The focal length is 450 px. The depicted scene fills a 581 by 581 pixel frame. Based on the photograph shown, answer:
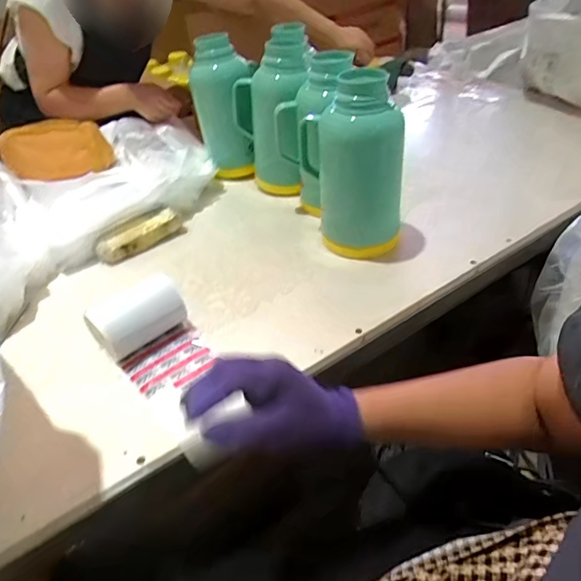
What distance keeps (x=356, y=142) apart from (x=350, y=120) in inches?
1.40

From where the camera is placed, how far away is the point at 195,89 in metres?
0.883

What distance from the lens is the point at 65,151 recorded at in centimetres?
90.3

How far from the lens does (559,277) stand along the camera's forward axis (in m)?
0.722

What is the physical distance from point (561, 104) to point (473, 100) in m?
0.206

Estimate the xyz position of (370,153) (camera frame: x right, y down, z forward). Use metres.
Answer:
(0.118, -0.202, 0.673)

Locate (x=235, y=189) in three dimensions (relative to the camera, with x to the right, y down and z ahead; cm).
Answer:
(-11.1, -20.6, 92.6)

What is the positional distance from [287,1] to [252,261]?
0.646m

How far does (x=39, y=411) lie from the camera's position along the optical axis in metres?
0.552

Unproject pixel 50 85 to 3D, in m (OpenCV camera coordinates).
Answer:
(-0.540, -0.462, 1.024)

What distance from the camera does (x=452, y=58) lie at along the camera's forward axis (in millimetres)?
1401

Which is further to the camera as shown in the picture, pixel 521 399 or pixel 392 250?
pixel 392 250

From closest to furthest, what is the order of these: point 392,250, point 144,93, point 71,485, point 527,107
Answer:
point 71,485
point 392,250
point 144,93
point 527,107

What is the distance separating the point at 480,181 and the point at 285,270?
0.644 m

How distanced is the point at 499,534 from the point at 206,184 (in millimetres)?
738

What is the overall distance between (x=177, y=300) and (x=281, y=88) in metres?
0.425

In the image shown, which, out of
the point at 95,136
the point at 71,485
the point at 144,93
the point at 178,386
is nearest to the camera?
the point at 71,485

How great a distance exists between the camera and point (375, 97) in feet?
2.017

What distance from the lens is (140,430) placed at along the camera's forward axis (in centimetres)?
52.8

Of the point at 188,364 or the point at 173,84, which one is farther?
the point at 173,84

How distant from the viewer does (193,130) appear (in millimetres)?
1076

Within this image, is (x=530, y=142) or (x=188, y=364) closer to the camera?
(x=188, y=364)

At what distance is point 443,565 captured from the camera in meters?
0.415
